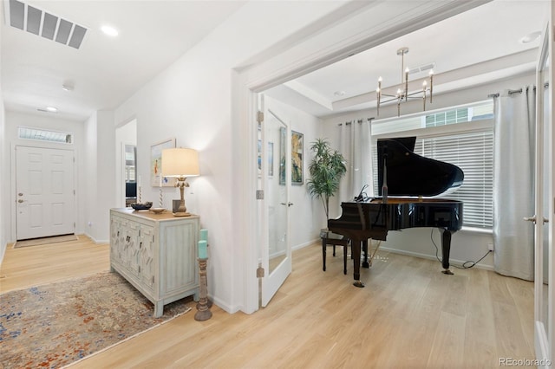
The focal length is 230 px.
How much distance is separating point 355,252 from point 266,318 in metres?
1.30

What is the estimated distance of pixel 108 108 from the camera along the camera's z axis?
4.70 metres

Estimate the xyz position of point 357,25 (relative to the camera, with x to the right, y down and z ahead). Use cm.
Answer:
(51, -101, 147)

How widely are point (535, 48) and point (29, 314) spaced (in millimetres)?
5974

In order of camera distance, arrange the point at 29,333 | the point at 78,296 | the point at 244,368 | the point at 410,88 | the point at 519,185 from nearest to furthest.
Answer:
the point at 244,368 → the point at 29,333 → the point at 78,296 → the point at 519,185 → the point at 410,88

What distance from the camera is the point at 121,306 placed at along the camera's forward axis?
7.38 feet

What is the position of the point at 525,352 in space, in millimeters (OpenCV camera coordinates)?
(1753, 1190, 1633)

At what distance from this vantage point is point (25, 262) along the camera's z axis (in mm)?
3551

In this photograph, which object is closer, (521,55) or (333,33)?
(333,33)

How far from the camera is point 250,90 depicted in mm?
2180

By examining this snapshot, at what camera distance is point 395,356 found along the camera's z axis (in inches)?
63.2

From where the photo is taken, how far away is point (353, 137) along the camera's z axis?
4.50 metres

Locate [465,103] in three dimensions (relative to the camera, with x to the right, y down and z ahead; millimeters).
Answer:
(2807, -1212, 3461)

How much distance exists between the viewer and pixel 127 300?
2.37 metres

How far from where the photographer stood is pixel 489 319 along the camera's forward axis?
6.72ft

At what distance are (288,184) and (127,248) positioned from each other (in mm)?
2000

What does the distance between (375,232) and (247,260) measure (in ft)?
4.87

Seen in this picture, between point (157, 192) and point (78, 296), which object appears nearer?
point (78, 296)

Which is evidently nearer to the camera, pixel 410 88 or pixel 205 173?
pixel 205 173

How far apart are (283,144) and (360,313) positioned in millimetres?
2023

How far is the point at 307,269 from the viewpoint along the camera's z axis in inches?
129

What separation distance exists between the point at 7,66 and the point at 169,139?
2299mm

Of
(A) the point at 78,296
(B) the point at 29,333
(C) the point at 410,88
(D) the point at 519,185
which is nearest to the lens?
(B) the point at 29,333
